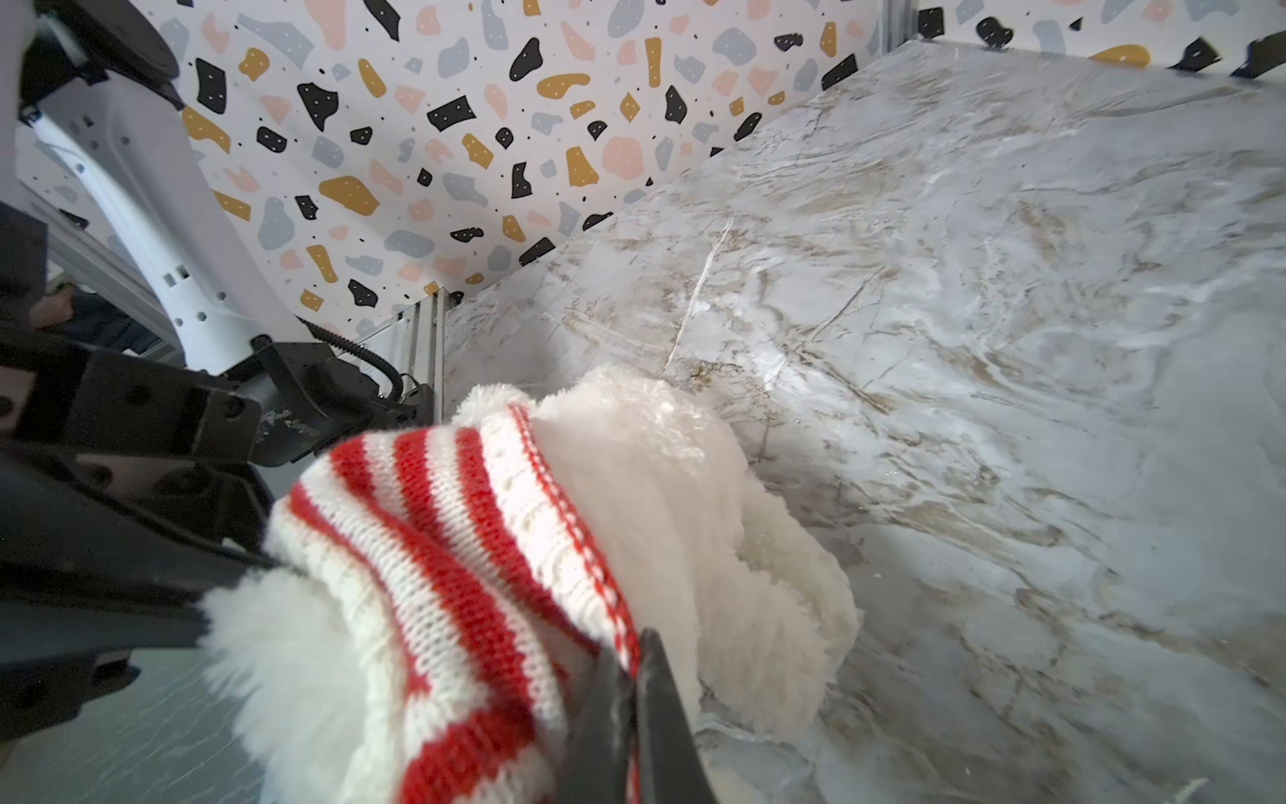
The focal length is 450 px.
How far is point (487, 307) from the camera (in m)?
0.580
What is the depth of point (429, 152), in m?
0.569
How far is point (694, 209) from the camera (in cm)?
53.3
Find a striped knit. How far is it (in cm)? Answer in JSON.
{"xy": [435, 526], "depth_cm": 10.8}
